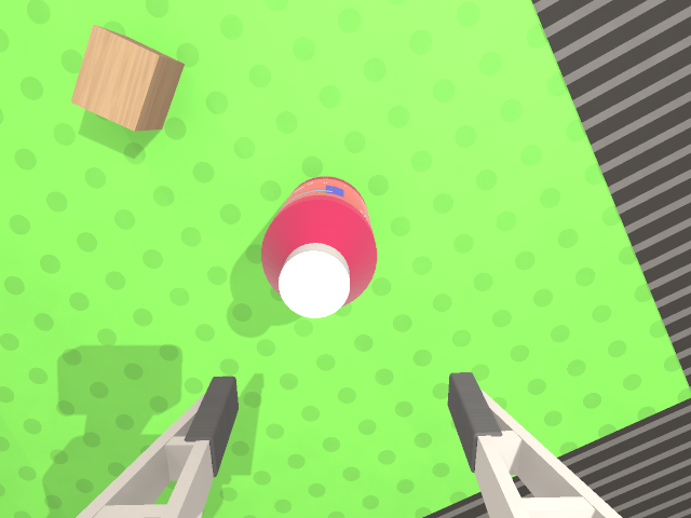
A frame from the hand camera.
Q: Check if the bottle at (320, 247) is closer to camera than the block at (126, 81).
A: Yes.
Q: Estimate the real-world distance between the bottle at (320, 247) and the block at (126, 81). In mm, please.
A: 158
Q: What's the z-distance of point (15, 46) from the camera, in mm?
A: 303
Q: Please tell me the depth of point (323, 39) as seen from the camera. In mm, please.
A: 302
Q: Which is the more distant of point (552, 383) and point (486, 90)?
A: point (552, 383)
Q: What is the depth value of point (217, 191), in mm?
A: 329
